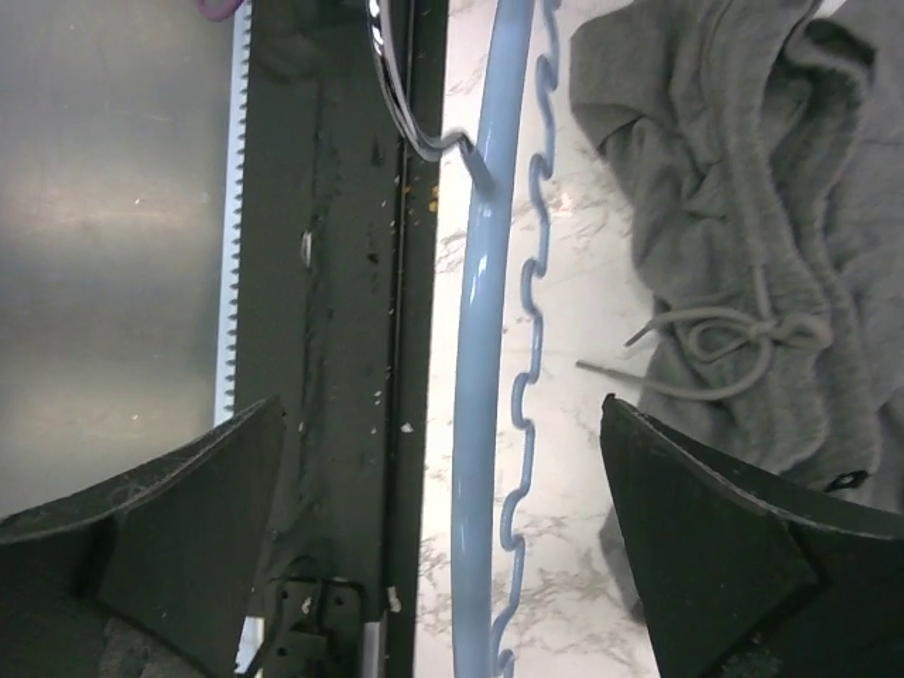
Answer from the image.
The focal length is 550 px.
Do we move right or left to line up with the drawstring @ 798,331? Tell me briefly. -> For alignment with the drawstring @ 798,331, the direction of travel is right.
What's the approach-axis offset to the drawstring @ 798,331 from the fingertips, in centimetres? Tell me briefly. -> The remaining forward travel before the fingers are even with the drawstring @ 798,331 is 10.0 centimetres.
